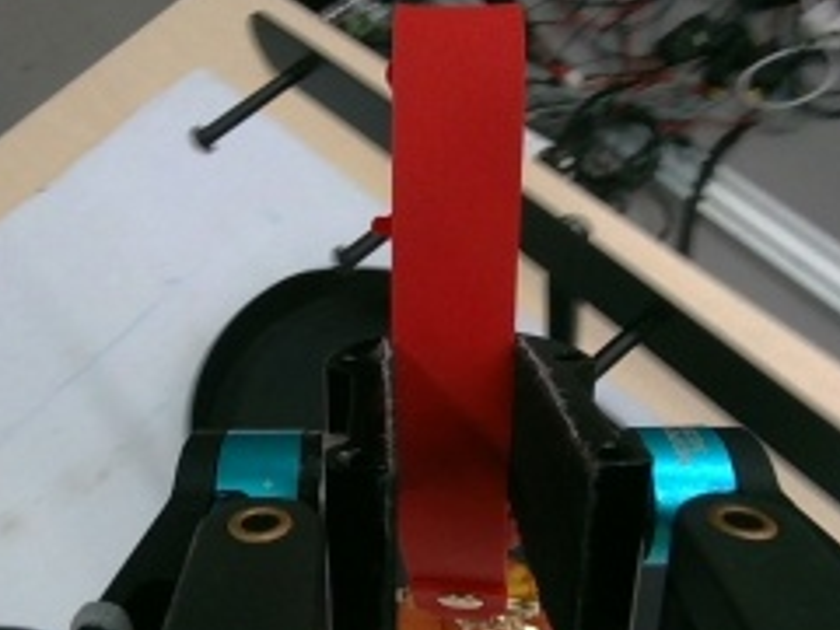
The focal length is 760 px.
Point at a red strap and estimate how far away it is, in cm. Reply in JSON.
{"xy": [460, 43], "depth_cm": 9.7}
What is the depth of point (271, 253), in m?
0.432
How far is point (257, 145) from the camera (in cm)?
46.8
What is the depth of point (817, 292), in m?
1.038
